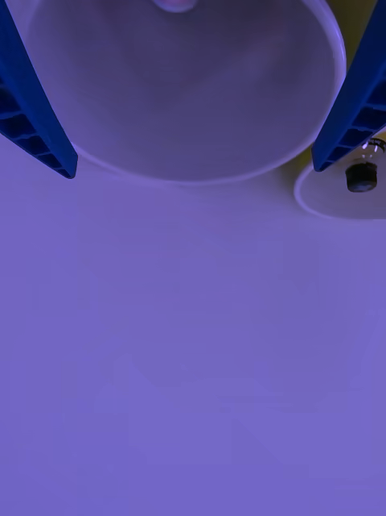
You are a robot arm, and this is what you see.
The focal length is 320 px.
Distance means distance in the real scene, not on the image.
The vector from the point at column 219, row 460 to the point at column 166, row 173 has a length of 11 inches.
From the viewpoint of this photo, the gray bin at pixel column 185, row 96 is 12 inches away.
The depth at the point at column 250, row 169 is 11 inches.
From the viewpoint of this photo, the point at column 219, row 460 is 11 inches away.
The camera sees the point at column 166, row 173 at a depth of 12 inches.
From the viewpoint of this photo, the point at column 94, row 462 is 10 inches away.
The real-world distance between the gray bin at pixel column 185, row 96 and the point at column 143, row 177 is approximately 4 inches.
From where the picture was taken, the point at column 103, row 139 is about 11 inches away.
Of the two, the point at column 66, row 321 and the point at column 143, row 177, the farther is the point at column 143, row 177.
